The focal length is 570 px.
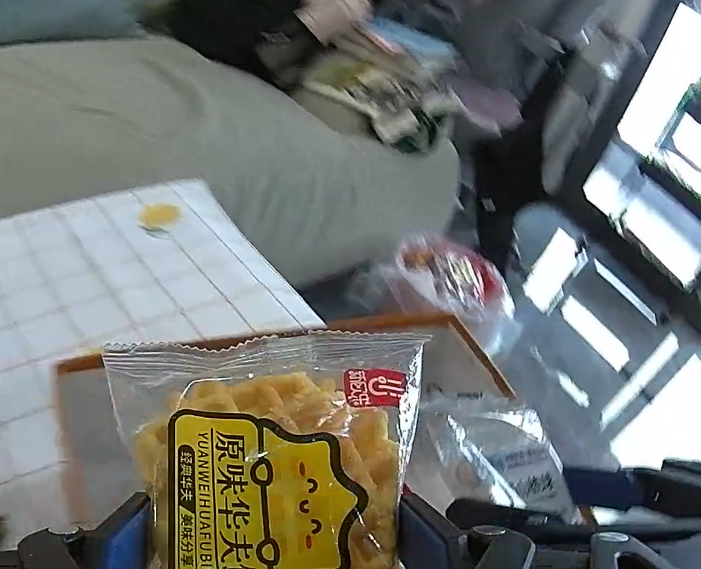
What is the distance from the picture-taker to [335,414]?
141mm

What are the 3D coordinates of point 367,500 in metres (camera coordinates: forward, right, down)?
(0.127, 0.005, 0.051)

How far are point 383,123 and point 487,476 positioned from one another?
87.5 centimetres

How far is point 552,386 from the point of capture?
5.703 ft

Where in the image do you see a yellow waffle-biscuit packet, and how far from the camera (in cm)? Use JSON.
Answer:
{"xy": [270, 501], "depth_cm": 12.2}

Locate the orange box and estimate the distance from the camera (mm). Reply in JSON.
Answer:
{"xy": [67, 426], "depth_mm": 245}

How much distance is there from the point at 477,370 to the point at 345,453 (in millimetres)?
298

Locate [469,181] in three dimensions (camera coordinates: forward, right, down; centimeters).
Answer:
(133.7, 28.9, -25.3)

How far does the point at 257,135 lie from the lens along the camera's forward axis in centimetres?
82.3

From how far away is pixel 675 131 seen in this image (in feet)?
5.982

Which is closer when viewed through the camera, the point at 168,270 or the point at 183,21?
the point at 168,270

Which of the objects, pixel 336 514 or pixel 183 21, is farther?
pixel 183 21

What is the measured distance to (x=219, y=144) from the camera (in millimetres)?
767

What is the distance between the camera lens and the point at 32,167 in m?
0.586

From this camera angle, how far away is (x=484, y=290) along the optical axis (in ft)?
3.350

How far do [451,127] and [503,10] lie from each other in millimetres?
313

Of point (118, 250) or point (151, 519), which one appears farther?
point (118, 250)

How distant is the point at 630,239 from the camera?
6.284 ft

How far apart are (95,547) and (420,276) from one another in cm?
91.3
